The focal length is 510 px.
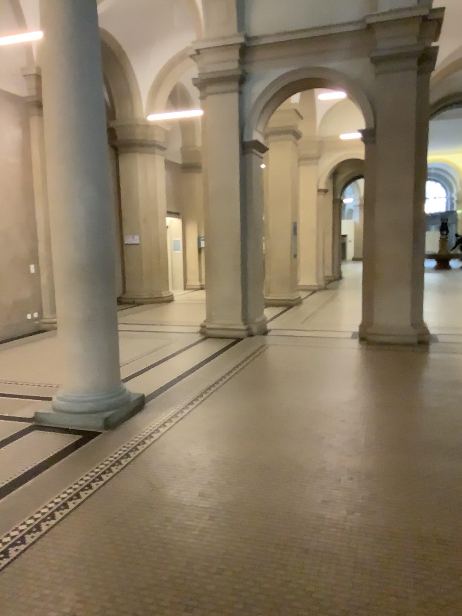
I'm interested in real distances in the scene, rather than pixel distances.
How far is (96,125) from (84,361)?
204 cm

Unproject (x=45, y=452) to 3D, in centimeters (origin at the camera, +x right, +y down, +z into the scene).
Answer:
(-138, 113, 379)

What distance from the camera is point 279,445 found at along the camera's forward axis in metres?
3.84

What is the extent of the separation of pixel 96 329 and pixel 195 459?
152 cm

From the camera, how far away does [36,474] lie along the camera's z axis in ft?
11.3

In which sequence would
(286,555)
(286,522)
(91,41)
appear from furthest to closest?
(91,41)
(286,522)
(286,555)

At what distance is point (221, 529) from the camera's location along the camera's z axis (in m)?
2.74

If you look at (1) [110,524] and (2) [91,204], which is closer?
(1) [110,524]

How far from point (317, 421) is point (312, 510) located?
1437 mm

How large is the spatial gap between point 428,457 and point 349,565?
142cm

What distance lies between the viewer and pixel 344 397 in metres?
4.89

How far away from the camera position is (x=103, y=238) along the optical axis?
4.38 metres

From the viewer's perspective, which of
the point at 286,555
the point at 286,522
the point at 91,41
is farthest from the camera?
the point at 91,41

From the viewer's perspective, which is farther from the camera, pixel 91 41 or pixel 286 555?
pixel 91 41

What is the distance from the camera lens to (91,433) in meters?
4.18

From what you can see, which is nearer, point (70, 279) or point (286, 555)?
point (286, 555)

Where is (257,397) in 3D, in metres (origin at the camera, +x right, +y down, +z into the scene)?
(0.27, 0.94, 4.97)

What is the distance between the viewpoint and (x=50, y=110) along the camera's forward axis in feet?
14.1

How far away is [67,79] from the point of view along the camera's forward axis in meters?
4.22

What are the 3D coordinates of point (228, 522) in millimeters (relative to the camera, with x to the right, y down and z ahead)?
(-8, 1230, 2812)

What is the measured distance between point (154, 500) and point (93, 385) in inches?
67.7

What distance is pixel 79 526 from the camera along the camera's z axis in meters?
2.79

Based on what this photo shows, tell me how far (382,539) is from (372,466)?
841mm
